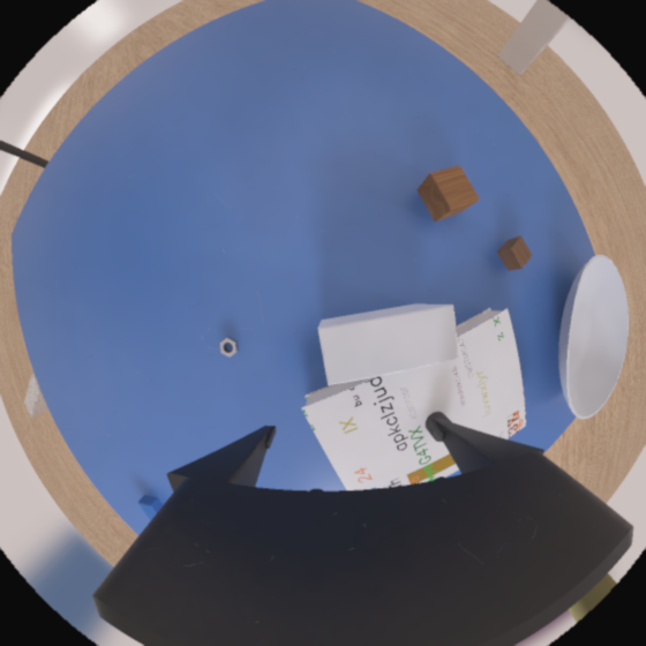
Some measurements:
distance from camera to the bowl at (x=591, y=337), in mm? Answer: Around 169 mm
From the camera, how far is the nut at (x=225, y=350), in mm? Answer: Around 178 mm
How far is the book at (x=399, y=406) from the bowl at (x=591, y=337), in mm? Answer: Around 281 mm
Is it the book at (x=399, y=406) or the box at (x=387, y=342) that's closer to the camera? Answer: The box
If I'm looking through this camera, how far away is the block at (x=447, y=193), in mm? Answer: Around 139 mm
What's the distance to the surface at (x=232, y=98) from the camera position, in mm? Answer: Around 163 mm
